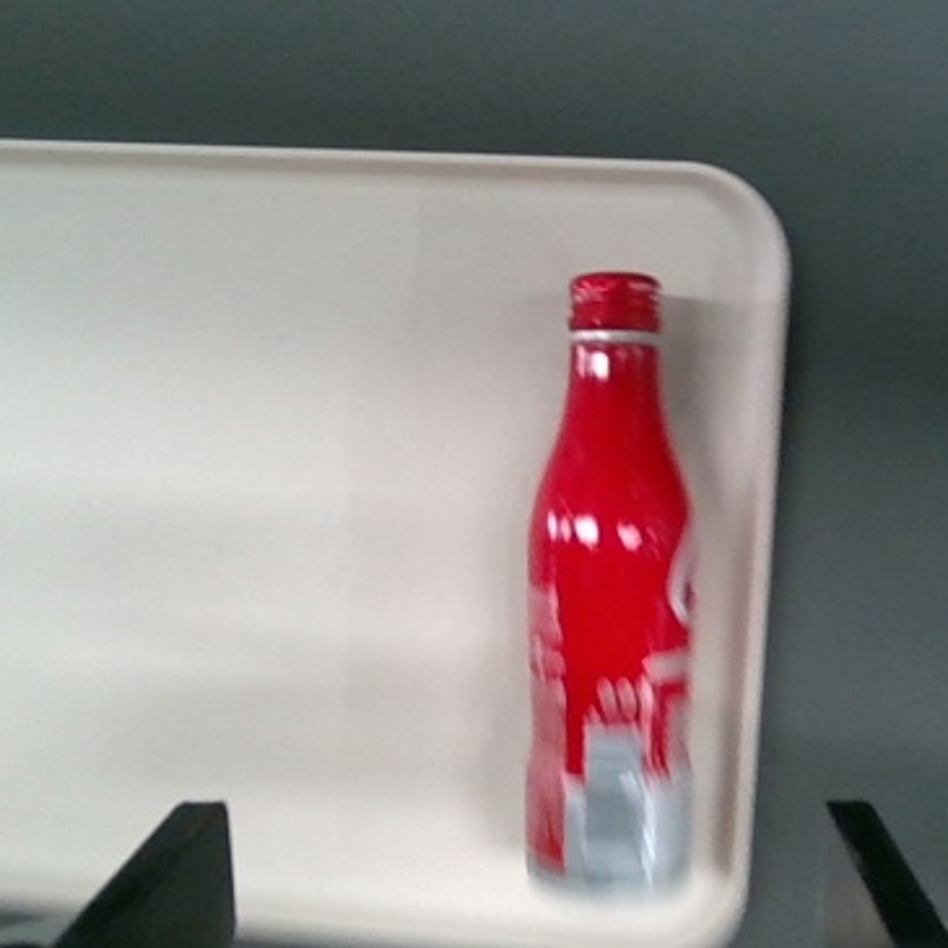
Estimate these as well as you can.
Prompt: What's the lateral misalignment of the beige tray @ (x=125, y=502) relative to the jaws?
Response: Should be 15.5 cm to the left.

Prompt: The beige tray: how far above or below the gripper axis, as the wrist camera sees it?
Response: 1.7 cm up in the tool frame.

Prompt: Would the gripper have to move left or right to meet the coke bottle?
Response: Right, judging by the image.

